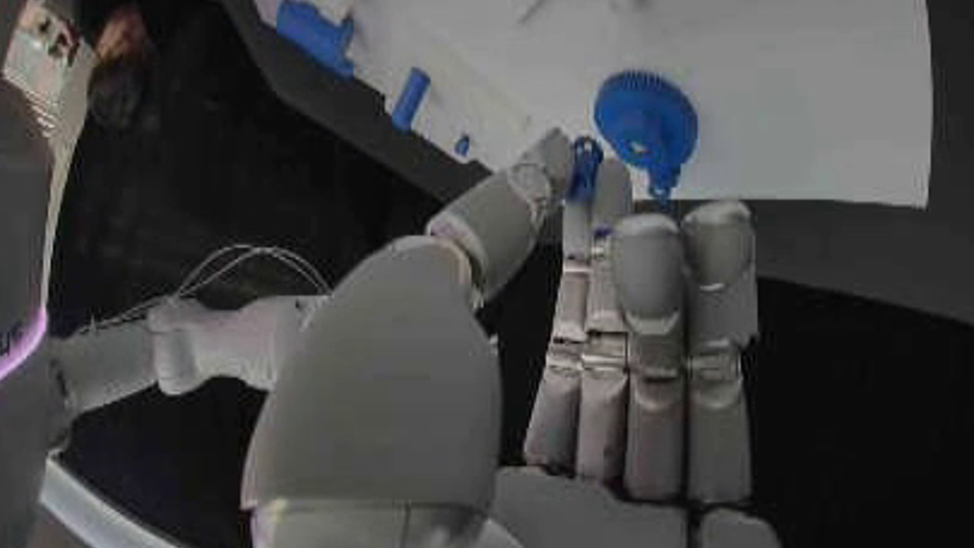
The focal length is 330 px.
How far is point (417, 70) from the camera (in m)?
0.213
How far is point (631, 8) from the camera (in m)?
0.116
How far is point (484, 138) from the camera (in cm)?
28.1
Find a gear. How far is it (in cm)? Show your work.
Position in the image: (638, 118)
Opposite edges: (611, 78), (684, 164)
Span in pixels = √((684 - 611)² + (164 - 78)²) = 113 px
Actual span ≈ 5.7 cm
Depth = focal length · actual span / span in pixels = 330 · 5.7 / 113 = 16.6 cm
